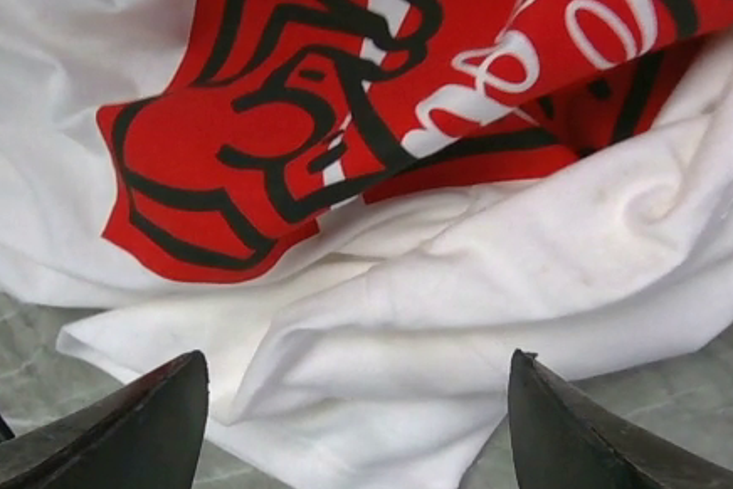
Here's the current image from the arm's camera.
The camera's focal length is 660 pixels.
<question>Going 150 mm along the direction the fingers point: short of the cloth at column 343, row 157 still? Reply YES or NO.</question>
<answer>NO</answer>
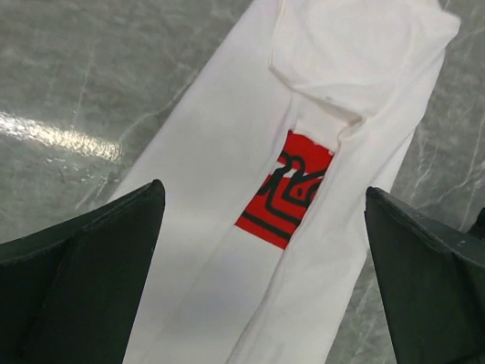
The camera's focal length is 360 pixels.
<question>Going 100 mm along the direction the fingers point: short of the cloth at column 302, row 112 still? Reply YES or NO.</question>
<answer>YES</answer>
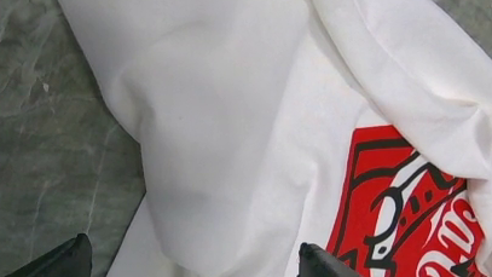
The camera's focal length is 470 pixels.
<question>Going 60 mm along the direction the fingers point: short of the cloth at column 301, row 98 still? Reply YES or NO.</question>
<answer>YES</answer>
